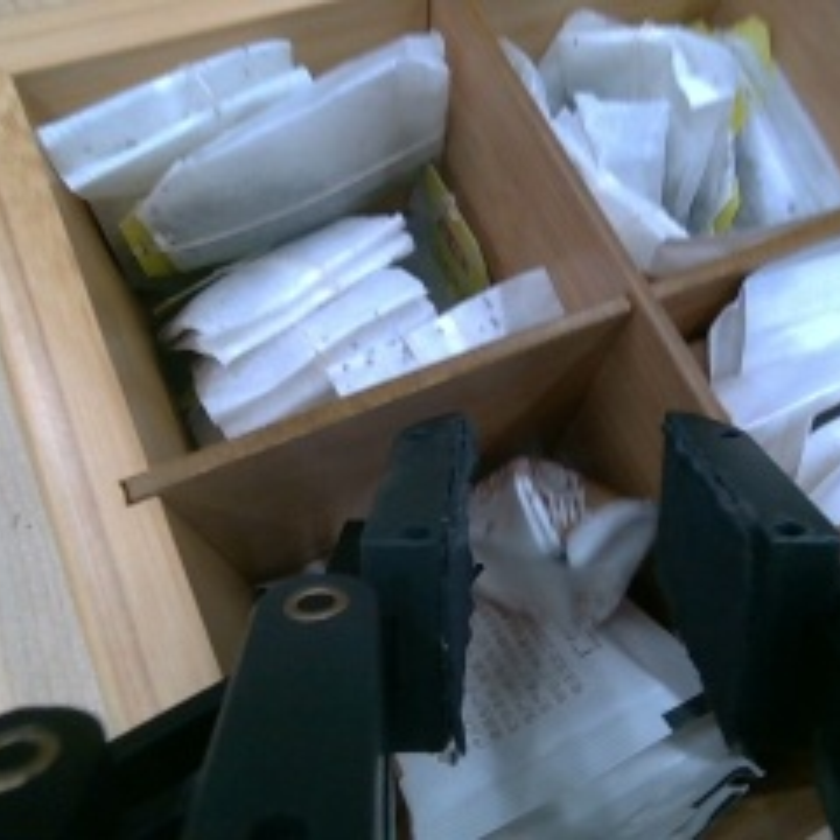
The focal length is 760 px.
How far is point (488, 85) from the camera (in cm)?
12.4
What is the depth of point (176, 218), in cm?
12.3
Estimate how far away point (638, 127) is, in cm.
13.6
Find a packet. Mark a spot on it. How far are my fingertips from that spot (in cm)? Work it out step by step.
Where the fingertips would meet: at (562, 464), depth: about 11.2 cm
Packet: at (348, 138), depth: about 12.9 cm
Ahead = object depth - fingertip depth = 12.9 - 11.2 = 1.7 cm
Right of the fingertips: about -3.5 cm
Down from the fingertips: about -5.4 cm
Distance = sqrt(ahead^2 + right^2 + down^2) = sqrt(1.7^2 + (-3.5)^2 + (-5.4)^2) = 6.7 cm
